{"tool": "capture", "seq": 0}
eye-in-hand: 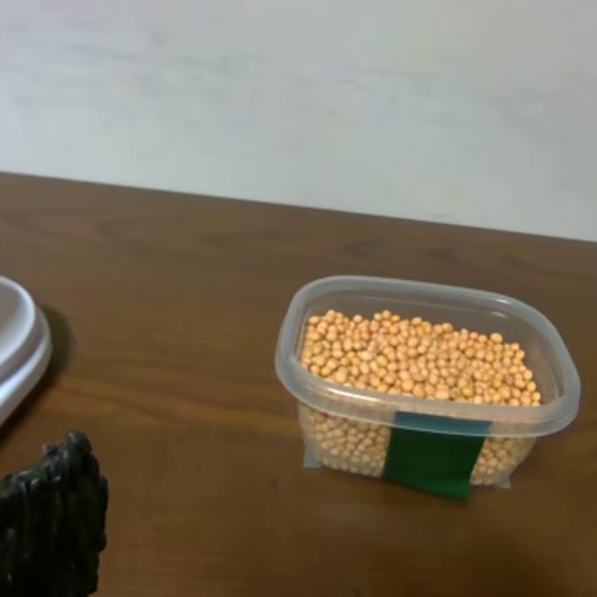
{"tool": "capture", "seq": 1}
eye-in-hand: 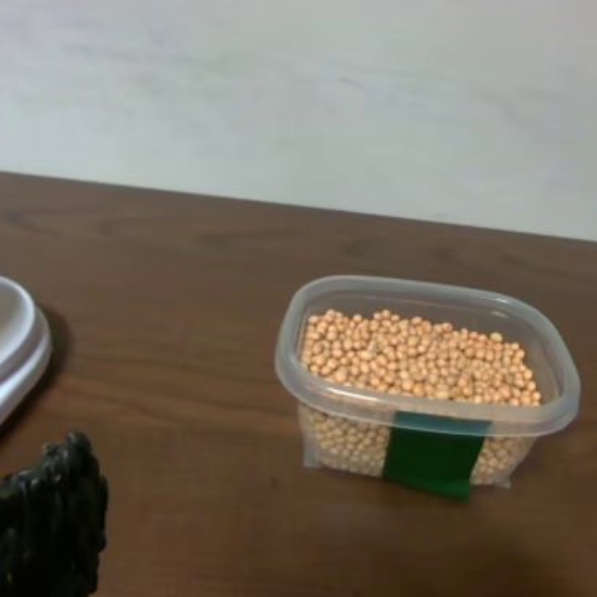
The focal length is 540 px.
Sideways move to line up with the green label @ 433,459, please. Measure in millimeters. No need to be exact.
right: 38
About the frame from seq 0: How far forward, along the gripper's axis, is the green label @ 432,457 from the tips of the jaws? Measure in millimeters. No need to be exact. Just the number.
144
